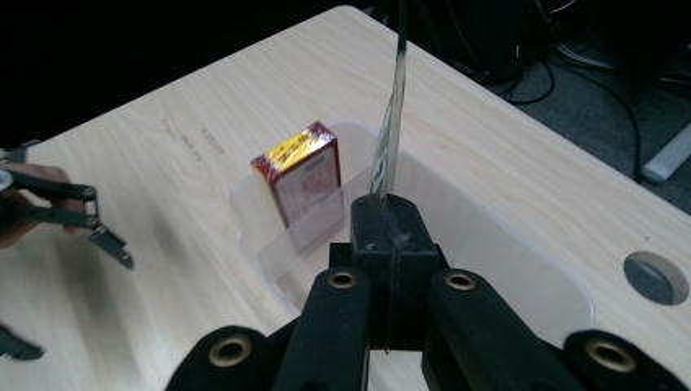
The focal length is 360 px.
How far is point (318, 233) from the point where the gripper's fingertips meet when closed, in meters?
0.215

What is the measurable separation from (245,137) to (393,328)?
385mm

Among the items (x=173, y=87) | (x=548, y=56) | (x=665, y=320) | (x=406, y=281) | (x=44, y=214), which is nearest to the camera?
(x=406, y=281)

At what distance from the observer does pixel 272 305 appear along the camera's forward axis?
0.313 metres

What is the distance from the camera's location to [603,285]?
1.003 ft

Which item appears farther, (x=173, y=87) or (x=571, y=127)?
(x=571, y=127)

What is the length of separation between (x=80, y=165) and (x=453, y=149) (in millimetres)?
440

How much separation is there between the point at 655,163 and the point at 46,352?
149.5cm

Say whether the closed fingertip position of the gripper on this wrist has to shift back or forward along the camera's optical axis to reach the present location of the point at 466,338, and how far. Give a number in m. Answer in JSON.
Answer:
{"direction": "back", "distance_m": 0.056}

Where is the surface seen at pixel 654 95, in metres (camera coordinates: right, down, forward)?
(1.151, -0.373, 1.309)

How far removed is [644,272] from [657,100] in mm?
1380

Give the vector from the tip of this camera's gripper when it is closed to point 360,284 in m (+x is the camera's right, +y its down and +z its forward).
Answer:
(-0.006, 0.011, -0.042)

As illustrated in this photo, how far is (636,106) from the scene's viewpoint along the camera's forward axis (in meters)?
1.287

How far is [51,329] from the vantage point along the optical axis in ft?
1.028

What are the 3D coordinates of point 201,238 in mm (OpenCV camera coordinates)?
(-144, 44, 355)

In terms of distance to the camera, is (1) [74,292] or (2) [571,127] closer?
(1) [74,292]

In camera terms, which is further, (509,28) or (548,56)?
(548,56)

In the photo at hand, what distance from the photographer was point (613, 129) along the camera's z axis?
4.058ft

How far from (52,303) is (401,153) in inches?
13.65

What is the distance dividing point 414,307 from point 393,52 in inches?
18.98

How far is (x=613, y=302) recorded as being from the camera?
298 millimetres

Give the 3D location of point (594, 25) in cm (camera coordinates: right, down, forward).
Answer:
(96.5, -66.0, 136.2)

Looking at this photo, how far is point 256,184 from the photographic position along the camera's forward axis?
0.283 meters

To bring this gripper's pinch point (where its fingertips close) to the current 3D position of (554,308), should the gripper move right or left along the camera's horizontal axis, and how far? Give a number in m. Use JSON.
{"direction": "right", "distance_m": 0.134}

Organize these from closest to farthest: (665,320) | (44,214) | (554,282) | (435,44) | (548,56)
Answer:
(554,282)
(44,214)
(665,320)
(435,44)
(548,56)

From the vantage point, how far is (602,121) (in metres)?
1.261

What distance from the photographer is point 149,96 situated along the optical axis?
0.481 metres
